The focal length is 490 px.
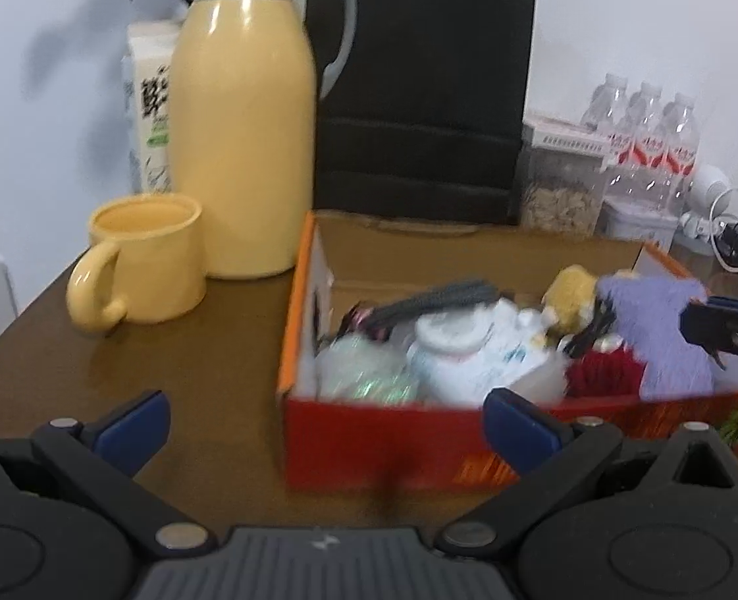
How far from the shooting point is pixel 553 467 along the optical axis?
0.266 ft

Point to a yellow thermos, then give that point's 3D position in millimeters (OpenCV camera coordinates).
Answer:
(242, 115), at (-102, -151, 373)

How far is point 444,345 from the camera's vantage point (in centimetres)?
25.6

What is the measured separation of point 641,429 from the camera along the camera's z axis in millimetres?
233

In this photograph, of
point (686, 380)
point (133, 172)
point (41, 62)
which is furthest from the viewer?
point (41, 62)

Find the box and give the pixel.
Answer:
(397, 451)

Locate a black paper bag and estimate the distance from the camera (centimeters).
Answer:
(423,89), 50.6 centimeters

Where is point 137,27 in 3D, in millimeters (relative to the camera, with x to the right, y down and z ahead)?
(-241, -286, 419)

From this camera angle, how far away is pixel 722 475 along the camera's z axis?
0.071 m

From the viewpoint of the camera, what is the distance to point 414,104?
515 millimetres

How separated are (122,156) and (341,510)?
24.62 inches

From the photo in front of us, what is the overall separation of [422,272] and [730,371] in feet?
0.915

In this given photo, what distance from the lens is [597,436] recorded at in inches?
3.60

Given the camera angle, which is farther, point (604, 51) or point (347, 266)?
point (604, 51)

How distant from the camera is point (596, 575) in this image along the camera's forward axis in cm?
5.1

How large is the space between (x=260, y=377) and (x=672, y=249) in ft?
2.051

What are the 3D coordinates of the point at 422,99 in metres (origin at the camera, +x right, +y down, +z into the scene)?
(0.063, -0.221, 0.511)

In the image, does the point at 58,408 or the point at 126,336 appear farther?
the point at 126,336

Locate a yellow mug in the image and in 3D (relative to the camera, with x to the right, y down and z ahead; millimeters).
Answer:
(147, 260), at (-165, -28, 340)

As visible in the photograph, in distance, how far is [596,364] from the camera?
0.287 metres

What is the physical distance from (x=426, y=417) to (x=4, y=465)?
17.1 centimetres
